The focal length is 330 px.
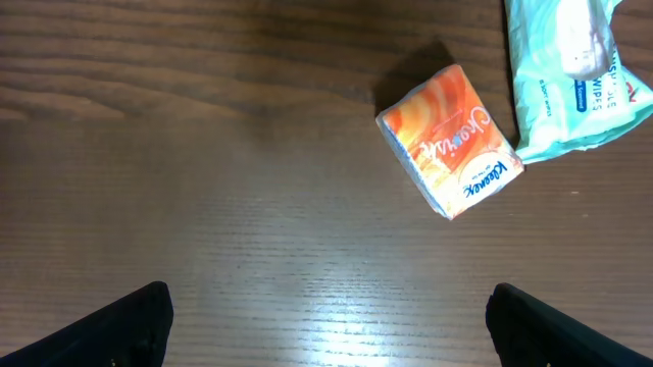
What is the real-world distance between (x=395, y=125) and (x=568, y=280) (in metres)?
0.168

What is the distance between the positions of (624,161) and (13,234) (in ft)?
1.320

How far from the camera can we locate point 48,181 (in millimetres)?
209

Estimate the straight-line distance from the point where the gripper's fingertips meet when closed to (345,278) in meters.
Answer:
0.131

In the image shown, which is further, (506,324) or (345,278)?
(345,278)

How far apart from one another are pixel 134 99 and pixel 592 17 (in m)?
0.259

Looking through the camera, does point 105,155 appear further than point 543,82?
Yes

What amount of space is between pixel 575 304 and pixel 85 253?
33.5cm

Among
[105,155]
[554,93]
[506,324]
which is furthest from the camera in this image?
[105,155]

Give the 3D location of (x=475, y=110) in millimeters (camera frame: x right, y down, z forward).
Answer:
(79, -40, 179)

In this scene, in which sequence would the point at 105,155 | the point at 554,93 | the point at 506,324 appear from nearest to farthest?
the point at 506,324, the point at 554,93, the point at 105,155

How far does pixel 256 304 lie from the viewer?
0.223 meters

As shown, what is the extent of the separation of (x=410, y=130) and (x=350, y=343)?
150mm

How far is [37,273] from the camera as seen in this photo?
21.7 cm

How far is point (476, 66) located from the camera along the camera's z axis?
0.673 feet

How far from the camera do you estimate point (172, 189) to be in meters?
0.211

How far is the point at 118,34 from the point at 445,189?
0.701 feet

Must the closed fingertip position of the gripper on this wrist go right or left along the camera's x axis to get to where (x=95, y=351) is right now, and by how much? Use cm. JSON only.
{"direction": "left", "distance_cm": 4.6}

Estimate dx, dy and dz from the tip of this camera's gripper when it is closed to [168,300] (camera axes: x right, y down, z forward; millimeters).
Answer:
(-46, 0, 1)

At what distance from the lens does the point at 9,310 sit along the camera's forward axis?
0.721 feet

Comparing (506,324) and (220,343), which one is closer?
(506,324)

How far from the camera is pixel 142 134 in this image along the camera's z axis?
206 millimetres

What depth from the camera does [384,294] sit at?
224mm

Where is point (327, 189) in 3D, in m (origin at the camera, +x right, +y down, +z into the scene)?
(-0.002, 0.003, 0.214)

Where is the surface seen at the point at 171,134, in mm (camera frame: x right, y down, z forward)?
(-99, -31, 206)

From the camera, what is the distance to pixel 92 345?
2.57 inches

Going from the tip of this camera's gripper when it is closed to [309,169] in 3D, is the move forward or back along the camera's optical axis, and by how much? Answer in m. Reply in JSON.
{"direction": "forward", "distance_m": 0.117}
